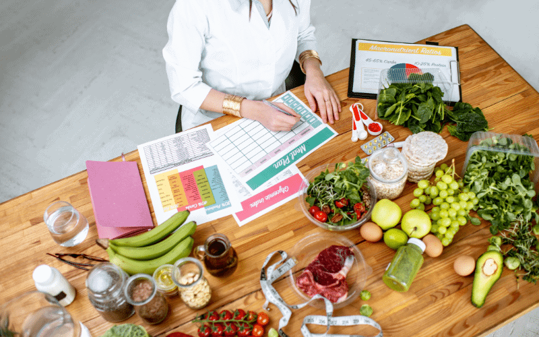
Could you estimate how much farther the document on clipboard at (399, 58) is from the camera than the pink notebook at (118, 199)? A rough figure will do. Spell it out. Twenty-six centimetres.
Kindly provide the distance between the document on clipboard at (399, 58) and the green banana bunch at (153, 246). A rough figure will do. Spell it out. Ninety-three centimetres.
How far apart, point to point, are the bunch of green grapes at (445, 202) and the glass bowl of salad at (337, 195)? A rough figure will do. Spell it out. Twenty-seven centimetres.
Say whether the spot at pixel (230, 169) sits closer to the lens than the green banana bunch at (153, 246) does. No.
